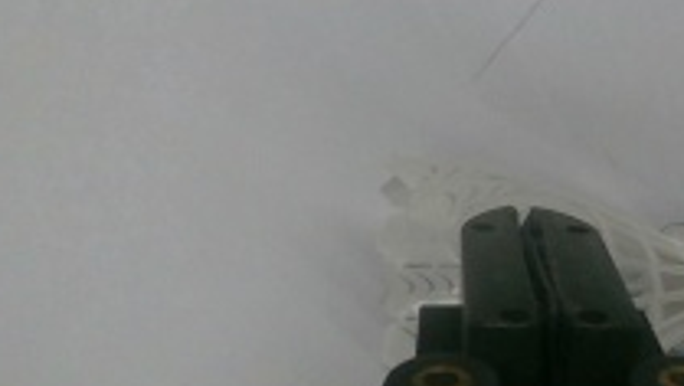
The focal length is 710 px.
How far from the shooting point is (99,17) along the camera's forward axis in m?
0.207

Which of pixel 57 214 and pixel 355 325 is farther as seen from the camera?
pixel 57 214

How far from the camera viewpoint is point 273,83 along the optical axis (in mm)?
188

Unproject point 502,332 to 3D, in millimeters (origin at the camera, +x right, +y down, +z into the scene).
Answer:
(18, 16, 78)

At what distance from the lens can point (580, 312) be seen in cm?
7.9

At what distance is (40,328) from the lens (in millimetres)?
176

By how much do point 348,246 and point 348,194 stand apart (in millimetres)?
13

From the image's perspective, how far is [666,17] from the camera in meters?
0.172

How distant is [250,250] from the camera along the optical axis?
172mm

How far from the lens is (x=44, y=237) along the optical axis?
7.27 inches

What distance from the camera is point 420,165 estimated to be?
17.0 cm

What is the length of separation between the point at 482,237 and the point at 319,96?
0.089 meters

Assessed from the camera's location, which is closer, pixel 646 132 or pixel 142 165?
pixel 646 132

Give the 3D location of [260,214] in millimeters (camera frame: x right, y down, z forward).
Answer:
(-18, 5, 175)

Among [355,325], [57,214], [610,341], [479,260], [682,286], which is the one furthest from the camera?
[57,214]

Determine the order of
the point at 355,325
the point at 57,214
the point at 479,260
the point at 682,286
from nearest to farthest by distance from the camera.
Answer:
the point at 479,260 → the point at 682,286 → the point at 355,325 → the point at 57,214

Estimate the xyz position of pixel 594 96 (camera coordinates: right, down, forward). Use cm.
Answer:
(6.1, -2.4, 16.8)

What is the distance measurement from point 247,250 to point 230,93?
0.043 metres

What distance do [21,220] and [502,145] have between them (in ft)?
0.387

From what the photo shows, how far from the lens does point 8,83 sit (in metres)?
0.205

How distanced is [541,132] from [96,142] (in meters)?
0.111

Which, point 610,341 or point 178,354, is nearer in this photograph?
point 610,341
